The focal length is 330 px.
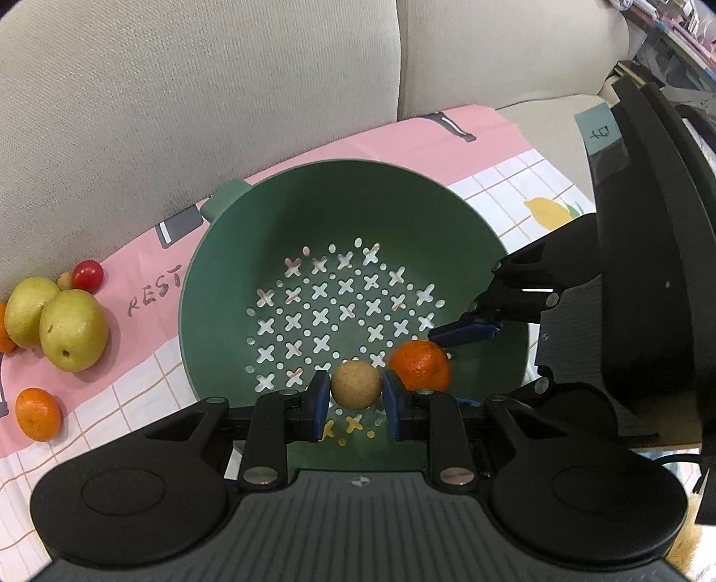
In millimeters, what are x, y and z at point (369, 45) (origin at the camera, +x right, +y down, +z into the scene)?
(6, -252, 264)

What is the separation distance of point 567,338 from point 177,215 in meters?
0.301

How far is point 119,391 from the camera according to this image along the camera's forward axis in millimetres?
192

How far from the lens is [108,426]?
0.590 ft

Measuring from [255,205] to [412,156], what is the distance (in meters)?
0.194

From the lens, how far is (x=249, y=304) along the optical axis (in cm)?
22.0

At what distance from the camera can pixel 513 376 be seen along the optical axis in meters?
0.172

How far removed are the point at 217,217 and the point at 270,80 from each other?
0.538 ft

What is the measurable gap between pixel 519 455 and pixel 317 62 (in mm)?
322

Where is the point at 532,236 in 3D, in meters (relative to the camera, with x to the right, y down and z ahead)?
(0.163, -0.059, 0.288)

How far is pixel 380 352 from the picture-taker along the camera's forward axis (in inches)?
9.32

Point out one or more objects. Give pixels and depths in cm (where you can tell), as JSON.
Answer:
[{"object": "cherry tomato", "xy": [87, 276], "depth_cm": 21.5}, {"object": "green colander", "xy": [483, 251], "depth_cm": 20.3}, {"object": "label", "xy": [600, 132]}, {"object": "small tan round fruit", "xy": [356, 385], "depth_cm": 13.9}, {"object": "pink cloth", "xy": [328, 151], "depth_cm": 31.1}, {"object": "loose mandarin", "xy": [38, 414]}]

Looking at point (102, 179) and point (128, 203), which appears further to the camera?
point (128, 203)

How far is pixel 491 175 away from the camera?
31.6 cm

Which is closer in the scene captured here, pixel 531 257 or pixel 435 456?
pixel 435 456

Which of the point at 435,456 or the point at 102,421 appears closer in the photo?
the point at 435,456

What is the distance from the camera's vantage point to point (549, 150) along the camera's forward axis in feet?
1.228

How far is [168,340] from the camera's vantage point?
211 millimetres
